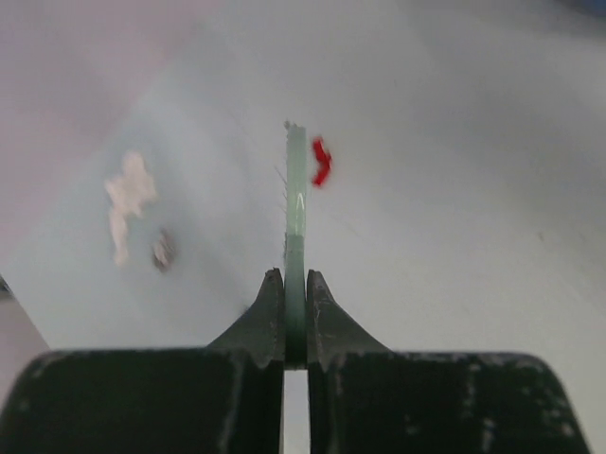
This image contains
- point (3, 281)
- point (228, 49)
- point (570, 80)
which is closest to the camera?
point (570, 80)

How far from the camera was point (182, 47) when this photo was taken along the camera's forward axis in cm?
46.8

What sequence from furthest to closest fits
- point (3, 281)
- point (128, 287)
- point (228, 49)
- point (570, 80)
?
point (3, 281) > point (128, 287) > point (228, 49) > point (570, 80)

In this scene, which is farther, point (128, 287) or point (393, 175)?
point (128, 287)

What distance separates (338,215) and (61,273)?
411 millimetres

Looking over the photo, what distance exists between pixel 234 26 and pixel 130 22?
145 millimetres

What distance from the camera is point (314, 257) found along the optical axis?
1.408 ft

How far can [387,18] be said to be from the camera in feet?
1.33

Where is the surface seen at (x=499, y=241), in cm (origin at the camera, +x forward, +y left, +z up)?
(37.6, -19.8, -1.2)

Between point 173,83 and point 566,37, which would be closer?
point 566,37

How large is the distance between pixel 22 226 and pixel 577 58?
2.344ft

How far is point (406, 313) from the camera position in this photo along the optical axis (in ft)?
1.32

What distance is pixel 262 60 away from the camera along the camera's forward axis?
0.44m

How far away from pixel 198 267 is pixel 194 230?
0.05 meters

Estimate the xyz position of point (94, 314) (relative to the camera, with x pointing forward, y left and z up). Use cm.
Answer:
(51.2, 29.6, -11.8)

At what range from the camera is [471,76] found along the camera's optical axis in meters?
0.38

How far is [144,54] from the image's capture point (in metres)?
0.47

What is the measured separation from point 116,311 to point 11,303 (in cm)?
23.0

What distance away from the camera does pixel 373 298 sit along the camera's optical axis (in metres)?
0.41

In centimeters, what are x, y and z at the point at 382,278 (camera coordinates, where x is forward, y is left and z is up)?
(40.9, -8.4, -5.4)

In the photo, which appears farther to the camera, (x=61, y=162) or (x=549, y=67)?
(x=61, y=162)

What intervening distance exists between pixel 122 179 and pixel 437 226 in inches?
15.75

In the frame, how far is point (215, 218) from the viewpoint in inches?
18.19
